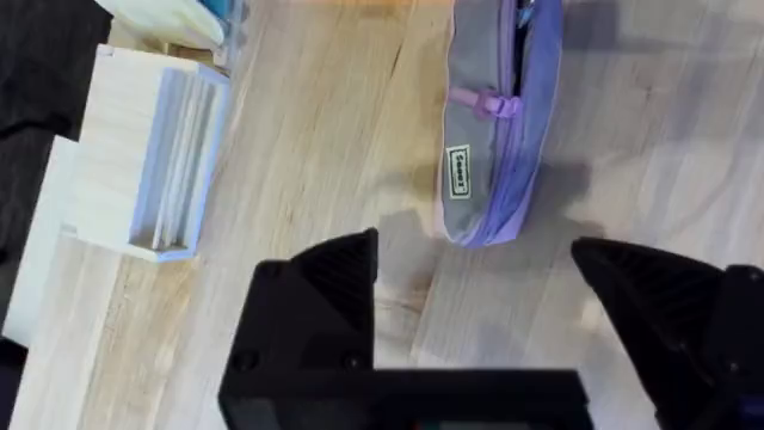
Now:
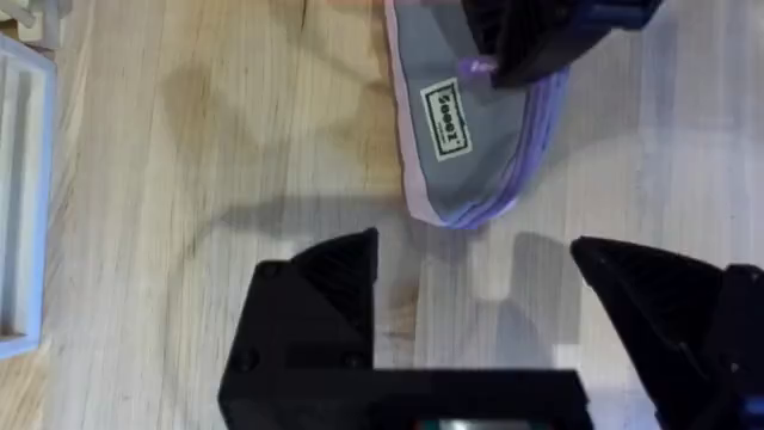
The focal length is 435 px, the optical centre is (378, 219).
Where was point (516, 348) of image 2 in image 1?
[492, 341]
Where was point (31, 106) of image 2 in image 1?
[212, 107]
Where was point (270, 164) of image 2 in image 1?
[349, 171]
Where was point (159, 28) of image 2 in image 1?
[296, 63]
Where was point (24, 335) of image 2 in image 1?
[187, 248]
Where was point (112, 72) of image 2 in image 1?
[263, 90]
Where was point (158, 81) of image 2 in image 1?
[289, 101]
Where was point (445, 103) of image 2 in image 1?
[460, 160]
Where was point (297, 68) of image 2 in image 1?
[381, 107]
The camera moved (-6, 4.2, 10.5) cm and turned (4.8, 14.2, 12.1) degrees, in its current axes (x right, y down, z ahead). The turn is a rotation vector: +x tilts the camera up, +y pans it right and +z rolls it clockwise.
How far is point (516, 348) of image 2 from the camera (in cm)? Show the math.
In image 1: (492, 341)
Lens distortion: small
With the camera's turn undone = (492, 341) rotated by (-4.8, -14.2, -12.1) degrees = (410, 360)
Parallax in x = 410 - 516 = -106 px
Pixels from centre = 410 - 378 = 32 px
Depth = (focal length × move right - pixels from centre × move ahead) / parallax = (435 × (-6) - 32 × 10.5) / (-106) = (-2610 - 336) / (-106) = -2946 / (-106) = 27.8 cm
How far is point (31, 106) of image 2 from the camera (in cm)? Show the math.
In image 1: (212, 107)
Lens distortion: small
With the camera's turn undone = (212, 107) rotated by (-4.8, -14.2, -12.1) degrees = (57, 186)
Parallax in y = 186 - 106 = 80 px
Pixels from centre = 186 - 219 = -33 px
Depth = (focal length × move down - pixels from centre × move ahead) / parallax = (435 × 4.2 - (-33) × 10.5) / 80 = (1827 - (-346.5)) / 80 = 2173.5 / 80 = 27.2 cm
